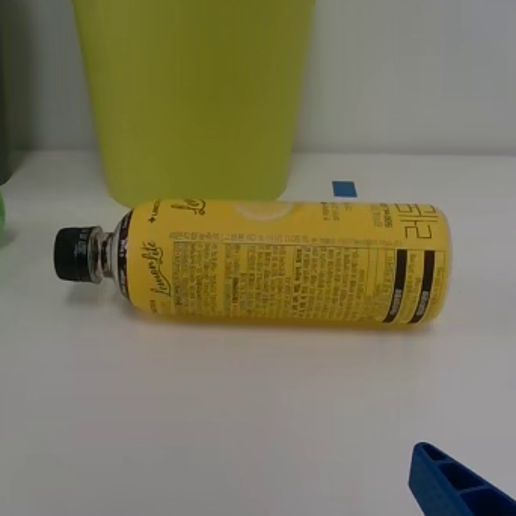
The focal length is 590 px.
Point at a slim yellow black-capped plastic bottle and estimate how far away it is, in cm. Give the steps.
Position in the image: (278, 260)
Edge pixels: (54, 256), (449, 267)
Size in the image = sqrt((449 - 54)**2 + (267 - 256)**2) = 395 px
Physical size ~ 20.5 cm
Distance = focal length * physical size / size in the image = 590 * 20.5 / 395 = 30.6 cm
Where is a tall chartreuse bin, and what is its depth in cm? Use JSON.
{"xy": [196, 24], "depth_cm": 38.4}
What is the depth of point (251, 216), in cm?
30.4
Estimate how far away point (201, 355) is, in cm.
30.7
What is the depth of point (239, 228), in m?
0.300
